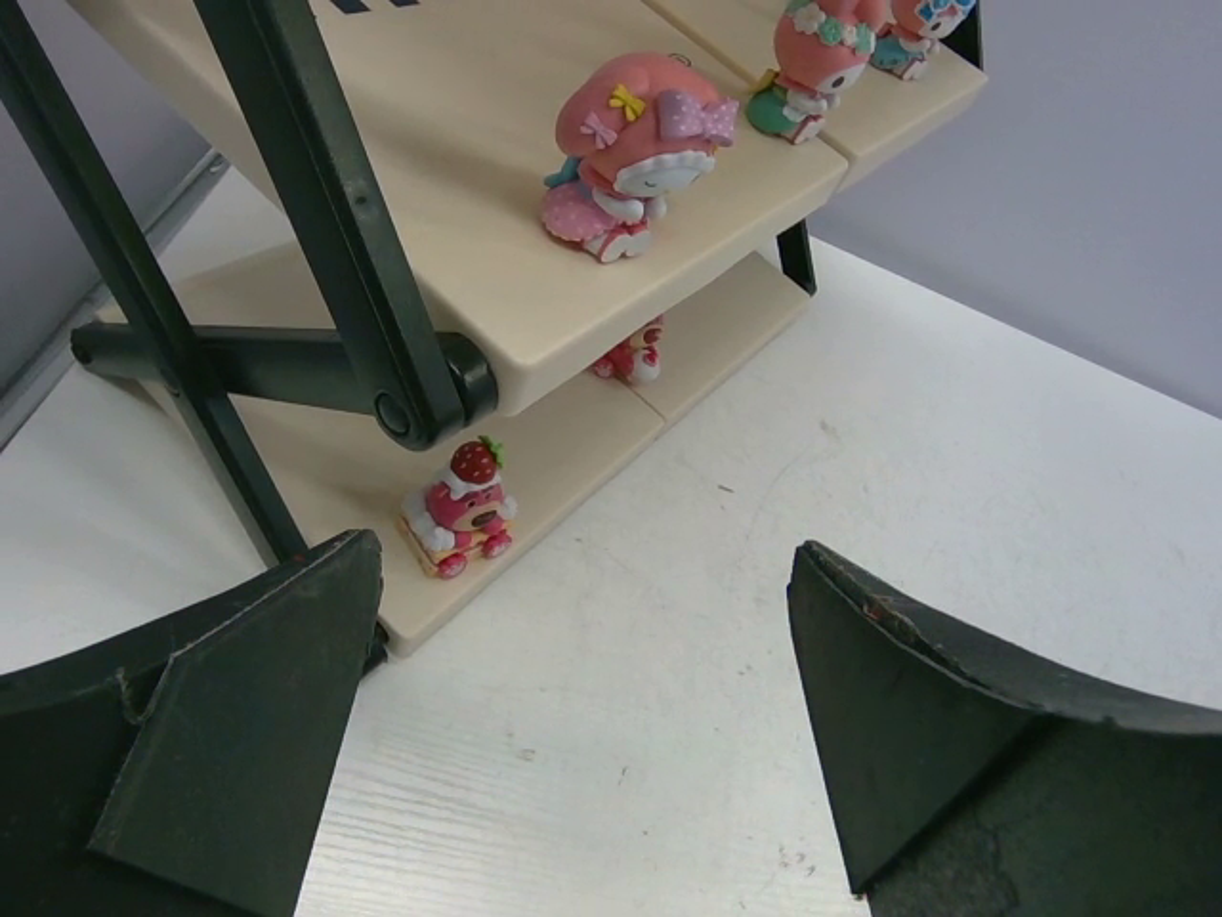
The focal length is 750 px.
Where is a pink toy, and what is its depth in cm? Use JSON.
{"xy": [646, 123], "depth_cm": 17.7}
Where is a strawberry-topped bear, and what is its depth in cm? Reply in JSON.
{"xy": [461, 514], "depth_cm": 35.4}
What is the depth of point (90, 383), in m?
0.392
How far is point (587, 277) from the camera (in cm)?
21.7
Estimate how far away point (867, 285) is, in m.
0.726
